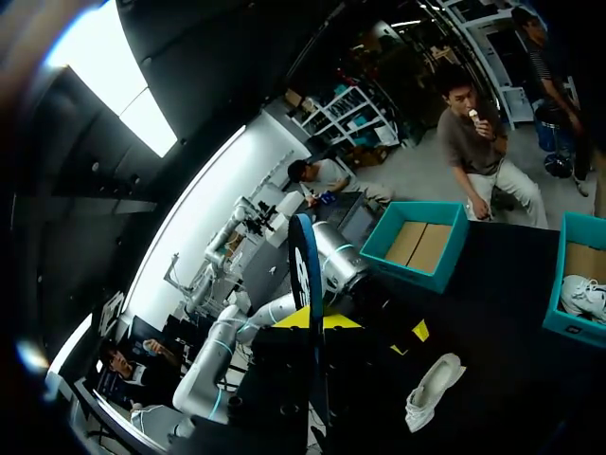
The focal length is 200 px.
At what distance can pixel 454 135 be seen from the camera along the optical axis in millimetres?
850

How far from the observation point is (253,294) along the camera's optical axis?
179.0 centimetres

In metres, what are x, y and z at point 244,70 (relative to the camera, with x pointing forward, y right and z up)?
(2.893, -1.525, 3.378)

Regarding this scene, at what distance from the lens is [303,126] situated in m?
4.475

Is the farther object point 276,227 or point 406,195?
point 406,195

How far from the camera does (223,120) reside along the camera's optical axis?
12.707ft

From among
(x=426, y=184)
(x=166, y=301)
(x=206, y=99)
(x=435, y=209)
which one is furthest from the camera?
(x=166, y=301)

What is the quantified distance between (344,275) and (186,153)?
493.0 cm

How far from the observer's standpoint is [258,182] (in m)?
4.361

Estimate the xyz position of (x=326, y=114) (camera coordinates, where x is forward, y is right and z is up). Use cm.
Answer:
(358.5, 16.6, 245.4)

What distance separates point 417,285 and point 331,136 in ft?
14.727

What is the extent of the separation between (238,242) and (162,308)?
9.491ft

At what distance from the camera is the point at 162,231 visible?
3.578 meters

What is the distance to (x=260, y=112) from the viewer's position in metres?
4.186

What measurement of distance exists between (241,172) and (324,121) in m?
2.244

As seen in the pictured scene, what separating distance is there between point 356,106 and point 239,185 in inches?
118.56

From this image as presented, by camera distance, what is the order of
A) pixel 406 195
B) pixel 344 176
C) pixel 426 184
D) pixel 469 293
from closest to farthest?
pixel 469 293 → pixel 344 176 → pixel 426 184 → pixel 406 195

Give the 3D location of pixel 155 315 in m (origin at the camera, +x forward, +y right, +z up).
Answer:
(3.626, -4.310, -2.171)

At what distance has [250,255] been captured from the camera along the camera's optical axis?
4033 mm

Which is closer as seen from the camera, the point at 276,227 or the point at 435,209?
the point at 435,209

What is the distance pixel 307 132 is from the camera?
458.2cm

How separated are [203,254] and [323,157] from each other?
3.397m
